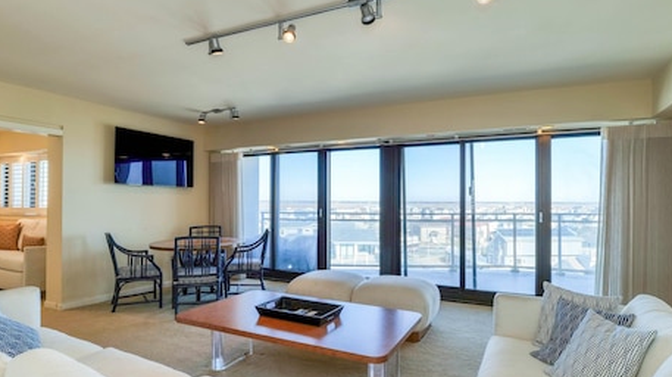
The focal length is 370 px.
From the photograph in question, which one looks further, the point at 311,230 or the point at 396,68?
the point at 311,230

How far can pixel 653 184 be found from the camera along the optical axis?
3.42m

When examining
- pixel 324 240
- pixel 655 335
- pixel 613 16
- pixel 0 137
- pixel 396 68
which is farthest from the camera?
pixel 0 137

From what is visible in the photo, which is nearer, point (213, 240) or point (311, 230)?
point (213, 240)

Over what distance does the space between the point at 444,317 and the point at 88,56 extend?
4.14m

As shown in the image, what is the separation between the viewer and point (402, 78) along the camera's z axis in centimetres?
366

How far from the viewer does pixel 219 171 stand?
238 inches

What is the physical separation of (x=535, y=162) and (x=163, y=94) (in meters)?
4.37

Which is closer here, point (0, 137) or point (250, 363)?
point (250, 363)

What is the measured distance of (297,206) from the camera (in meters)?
5.79

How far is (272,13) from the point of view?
243 centimetres

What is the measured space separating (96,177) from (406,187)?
3.94 metres

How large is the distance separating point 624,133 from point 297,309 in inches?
141

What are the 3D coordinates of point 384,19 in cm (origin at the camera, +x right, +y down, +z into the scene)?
(33, -113, 250)

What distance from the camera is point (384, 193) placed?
4978 mm

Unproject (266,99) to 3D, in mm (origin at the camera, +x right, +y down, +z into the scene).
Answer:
(-823, -1060, 4483)

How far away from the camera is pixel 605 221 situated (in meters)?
3.60

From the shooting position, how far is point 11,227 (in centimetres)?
566

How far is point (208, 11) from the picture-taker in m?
2.41

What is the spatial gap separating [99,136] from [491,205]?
4.99m

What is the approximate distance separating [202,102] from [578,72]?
13.4ft

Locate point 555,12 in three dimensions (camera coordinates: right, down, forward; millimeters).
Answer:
(1401, -1116, 2326)

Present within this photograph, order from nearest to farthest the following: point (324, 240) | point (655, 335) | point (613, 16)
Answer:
point (655, 335), point (613, 16), point (324, 240)
